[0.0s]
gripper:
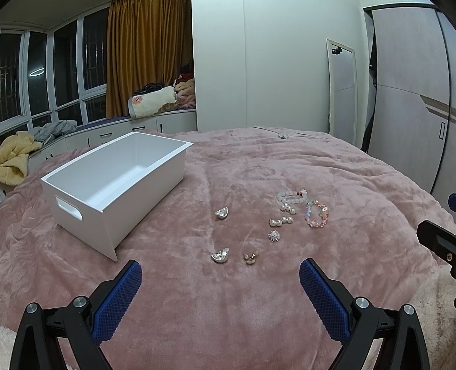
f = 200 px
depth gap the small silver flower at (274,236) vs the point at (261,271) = 65 mm.
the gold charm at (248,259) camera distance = 275 mm.
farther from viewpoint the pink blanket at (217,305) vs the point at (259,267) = The point at (259,267).
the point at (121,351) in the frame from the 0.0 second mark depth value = 131 mm.
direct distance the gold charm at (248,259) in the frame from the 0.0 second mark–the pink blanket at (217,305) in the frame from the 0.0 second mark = 90 mm.
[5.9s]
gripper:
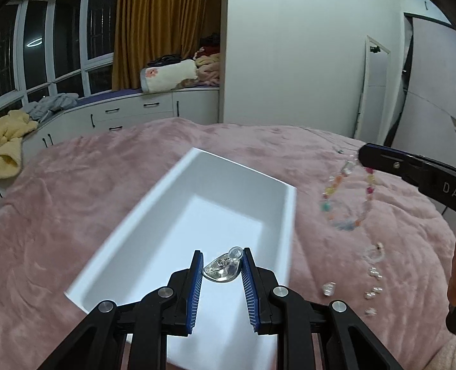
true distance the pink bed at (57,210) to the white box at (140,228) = 366 mm.
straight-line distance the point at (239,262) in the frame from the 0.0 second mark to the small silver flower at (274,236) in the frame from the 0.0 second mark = 84 mm.
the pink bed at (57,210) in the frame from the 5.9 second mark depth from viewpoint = 353 mm.
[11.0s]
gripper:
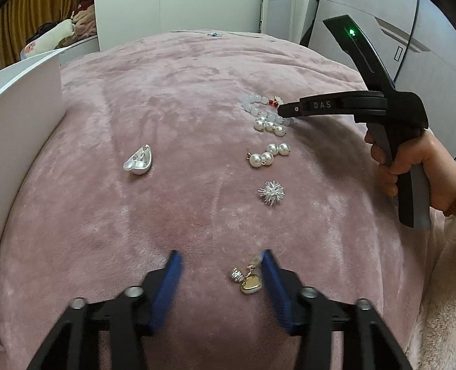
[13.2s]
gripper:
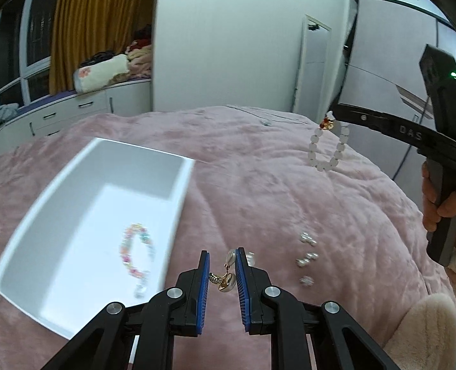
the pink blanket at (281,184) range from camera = 470 mm.
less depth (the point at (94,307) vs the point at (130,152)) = The point at (94,307).
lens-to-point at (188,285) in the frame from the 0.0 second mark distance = 224 mm.
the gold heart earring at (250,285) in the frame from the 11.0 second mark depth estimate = 103 mm.
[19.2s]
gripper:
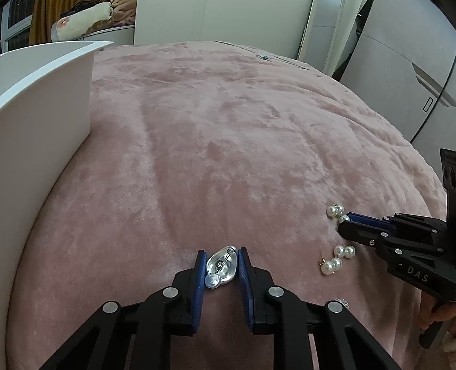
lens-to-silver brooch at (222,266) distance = 111 mm.
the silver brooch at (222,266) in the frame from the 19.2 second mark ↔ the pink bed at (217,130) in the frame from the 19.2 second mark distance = 145 mm.
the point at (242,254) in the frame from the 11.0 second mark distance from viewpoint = 116 mm.
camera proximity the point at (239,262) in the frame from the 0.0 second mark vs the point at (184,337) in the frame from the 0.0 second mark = The point at (184,337) in the frame from the 0.0 second mark.
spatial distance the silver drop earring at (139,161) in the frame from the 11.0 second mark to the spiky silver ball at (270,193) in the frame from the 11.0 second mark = 106 mm.
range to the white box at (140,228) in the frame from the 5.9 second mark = 199 mm.
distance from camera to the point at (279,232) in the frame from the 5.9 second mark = 251 mm.
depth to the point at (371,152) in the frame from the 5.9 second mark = 131 mm.
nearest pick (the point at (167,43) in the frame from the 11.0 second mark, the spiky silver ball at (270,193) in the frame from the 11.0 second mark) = The spiky silver ball at (270,193) in the frame from the 11.0 second mark.
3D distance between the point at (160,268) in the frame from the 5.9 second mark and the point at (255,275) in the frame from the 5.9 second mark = 215 mm.
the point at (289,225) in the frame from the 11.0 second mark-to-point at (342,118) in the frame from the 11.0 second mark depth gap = 115 mm.
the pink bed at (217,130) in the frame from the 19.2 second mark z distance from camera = 207 mm.
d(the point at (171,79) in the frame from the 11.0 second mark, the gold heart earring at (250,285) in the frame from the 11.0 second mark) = 290 mm.
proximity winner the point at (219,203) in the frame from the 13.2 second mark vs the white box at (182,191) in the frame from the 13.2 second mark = The white box at (182,191) in the frame from the 13.2 second mark.
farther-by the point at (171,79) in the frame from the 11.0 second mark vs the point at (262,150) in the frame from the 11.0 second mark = 82 mm.
